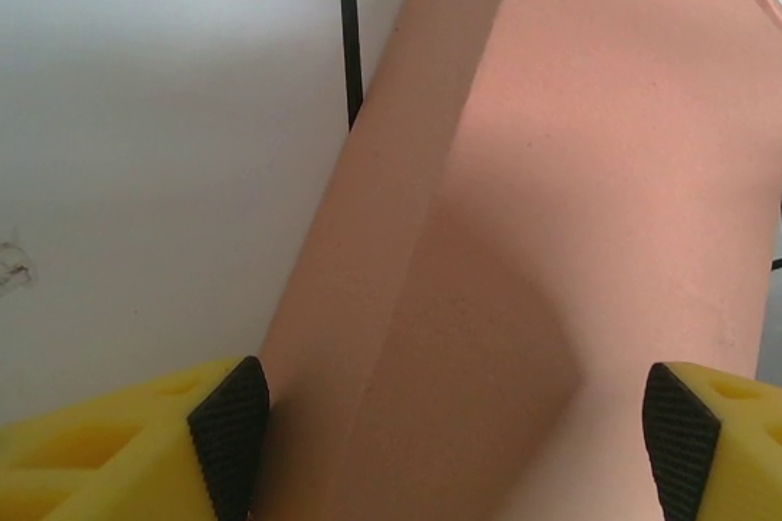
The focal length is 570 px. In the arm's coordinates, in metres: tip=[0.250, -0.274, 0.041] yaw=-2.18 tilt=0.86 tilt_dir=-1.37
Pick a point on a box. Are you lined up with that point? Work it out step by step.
Box: pixel (595, 120)
Where the gripper would land, going straight down: (456, 387)
Error right in the picture ≈ 0.026 m
Error up in the picture ≈ 0.047 m
Picture right, in the arm's axes = (cos(yaw), sin(yaw)) = (cos(-2.18), sin(-2.18)) = (-0.572, -0.820)
Picture up, in the arm's axes = (-sin(yaw), cos(yaw)) = (0.820, -0.572)
Move = error right · picture right + error up · picture up = 0.026 · (-0.572, -0.820) + 0.047 · (0.820, -0.572) = (0.024, -0.048) m
Goal = tip + move = (0.250, -0.274) + (0.024, -0.048) = (0.274, -0.322) m
Length of the move = √(0.024² + (-0.048)²) = 0.054 m
Lined up (within 0.02 m)? 0.054 ≥ 0.02, so no
